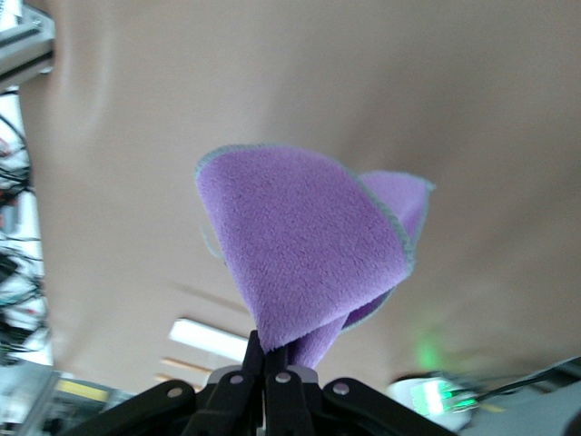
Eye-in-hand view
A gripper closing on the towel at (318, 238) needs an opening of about 8.3 centimetres.
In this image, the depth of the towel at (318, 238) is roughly 14.9 centimetres.
